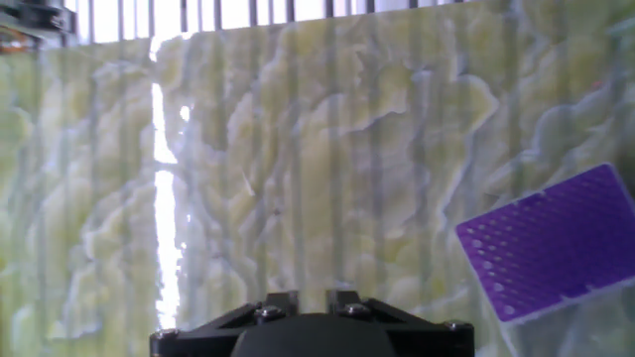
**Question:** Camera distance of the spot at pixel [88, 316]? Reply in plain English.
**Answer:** In this image, the depth of the spot at pixel [88, 316] is roughly 50.8 centimeters.

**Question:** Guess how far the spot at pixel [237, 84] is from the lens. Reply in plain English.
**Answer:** The camera sees the spot at pixel [237, 84] at a depth of 45.9 centimeters.

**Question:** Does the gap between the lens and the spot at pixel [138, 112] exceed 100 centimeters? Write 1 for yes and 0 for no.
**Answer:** 0

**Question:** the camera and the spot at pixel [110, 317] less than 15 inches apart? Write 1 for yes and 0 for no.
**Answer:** 0

